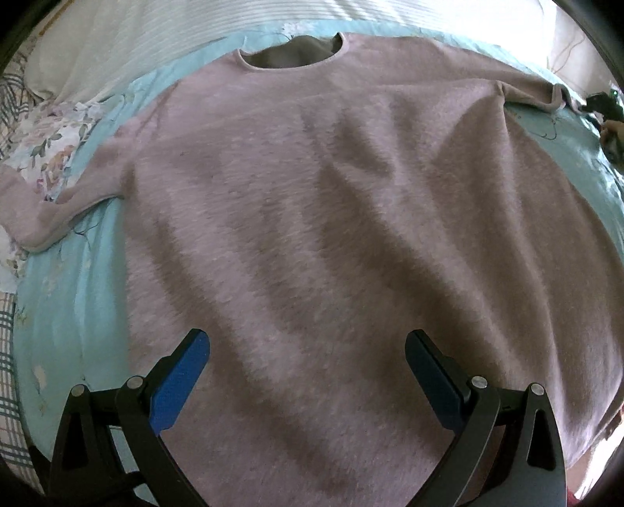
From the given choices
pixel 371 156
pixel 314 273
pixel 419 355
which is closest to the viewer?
pixel 419 355

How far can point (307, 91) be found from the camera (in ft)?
0.721

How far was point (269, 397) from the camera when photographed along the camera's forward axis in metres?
0.111

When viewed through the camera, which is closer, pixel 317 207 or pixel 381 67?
pixel 317 207

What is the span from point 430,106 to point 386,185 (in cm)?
12.6

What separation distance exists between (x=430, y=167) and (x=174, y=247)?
0.624 feet

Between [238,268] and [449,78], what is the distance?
12.29 inches

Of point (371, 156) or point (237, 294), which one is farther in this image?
point (371, 156)

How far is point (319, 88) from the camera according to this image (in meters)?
0.221

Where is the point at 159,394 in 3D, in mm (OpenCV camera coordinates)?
(-50, 44, 61)

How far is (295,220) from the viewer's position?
6.02 inches

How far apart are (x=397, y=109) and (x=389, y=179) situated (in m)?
0.103

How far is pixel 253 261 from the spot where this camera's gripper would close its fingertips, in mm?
51

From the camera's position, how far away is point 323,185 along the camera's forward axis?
160mm

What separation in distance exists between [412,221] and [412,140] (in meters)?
0.084

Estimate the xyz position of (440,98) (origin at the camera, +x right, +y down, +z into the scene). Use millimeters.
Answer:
(137, -169, 177)

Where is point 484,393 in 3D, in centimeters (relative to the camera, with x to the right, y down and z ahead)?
(5.8, 4.3, 5.5)

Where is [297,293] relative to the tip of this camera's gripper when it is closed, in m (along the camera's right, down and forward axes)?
(-0.005, -0.018, 0.002)

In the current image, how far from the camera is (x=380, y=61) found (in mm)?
224

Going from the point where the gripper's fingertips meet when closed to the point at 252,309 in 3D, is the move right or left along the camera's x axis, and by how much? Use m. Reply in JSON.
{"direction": "left", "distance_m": 0.031}

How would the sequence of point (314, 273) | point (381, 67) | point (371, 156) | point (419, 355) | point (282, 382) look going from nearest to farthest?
1. point (419, 355)
2. point (282, 382)
3. point (314, 273)
4. point (371, 156)
5. point (381, 67)

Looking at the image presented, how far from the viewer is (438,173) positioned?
0.469ft

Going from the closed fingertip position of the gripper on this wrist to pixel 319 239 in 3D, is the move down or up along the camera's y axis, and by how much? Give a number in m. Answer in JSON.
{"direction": "up", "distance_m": 0.048}

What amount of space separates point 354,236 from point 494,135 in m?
0.159

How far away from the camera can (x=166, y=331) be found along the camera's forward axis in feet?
0.448

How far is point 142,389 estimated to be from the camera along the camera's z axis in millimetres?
61

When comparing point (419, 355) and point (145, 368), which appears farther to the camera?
point (145, 368)
